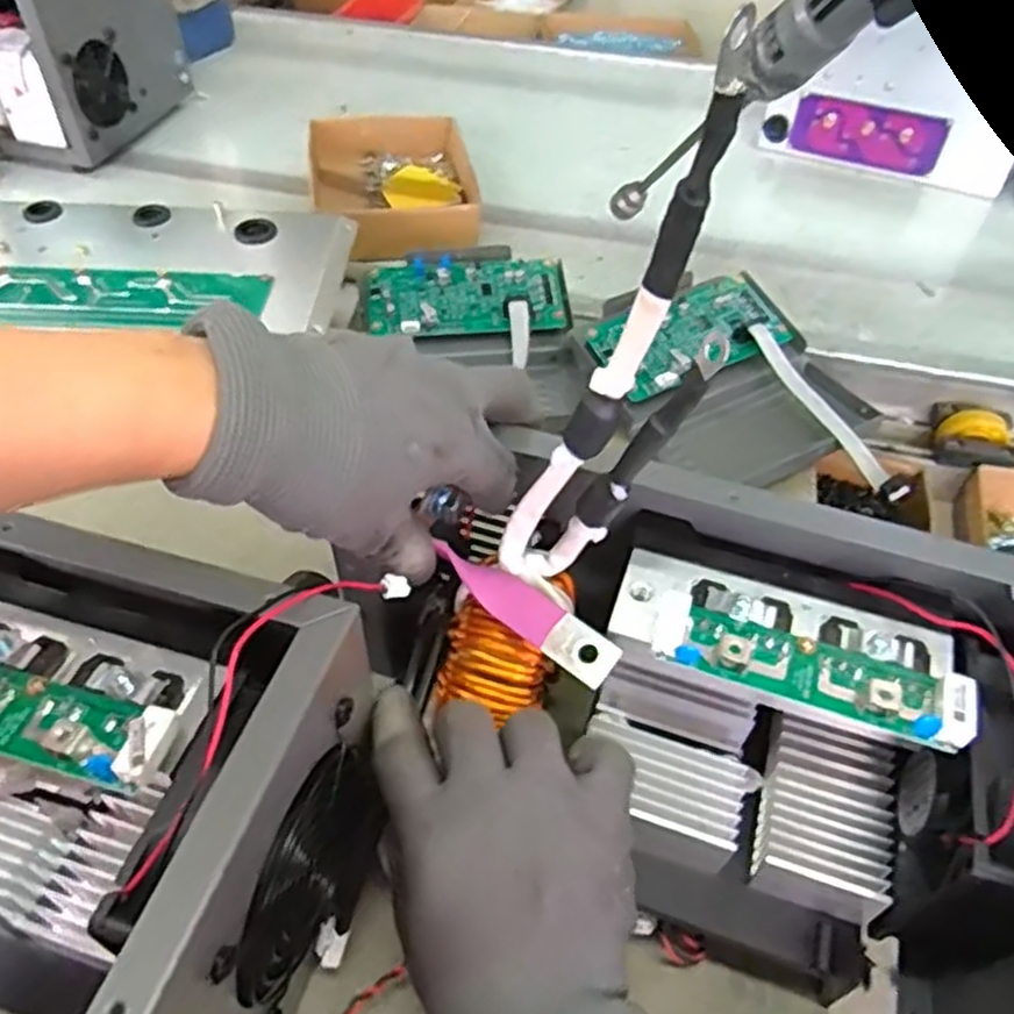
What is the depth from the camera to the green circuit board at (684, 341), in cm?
56.1
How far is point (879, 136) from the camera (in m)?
0.781
